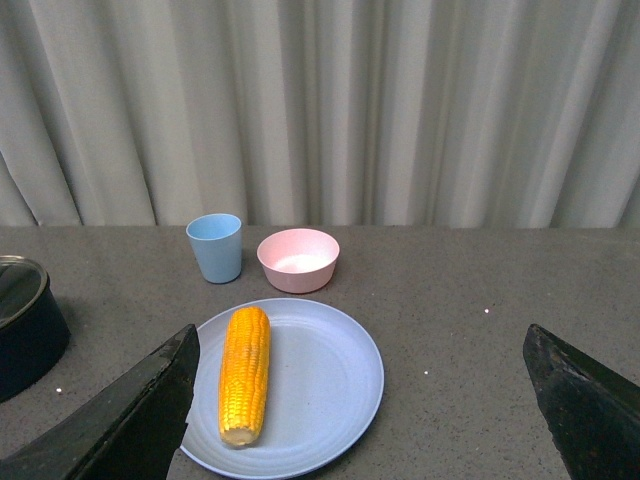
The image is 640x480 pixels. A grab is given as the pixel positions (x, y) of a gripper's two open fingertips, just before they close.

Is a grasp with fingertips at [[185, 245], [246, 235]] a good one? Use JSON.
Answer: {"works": true}

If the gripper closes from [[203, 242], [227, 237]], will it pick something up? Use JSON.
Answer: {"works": false, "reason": "too_narrow"}

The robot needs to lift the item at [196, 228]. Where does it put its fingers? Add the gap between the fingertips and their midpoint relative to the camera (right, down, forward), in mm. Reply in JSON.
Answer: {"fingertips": [[185, 248], [247, 238]], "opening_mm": 90, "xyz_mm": [-153, -2, 587]}

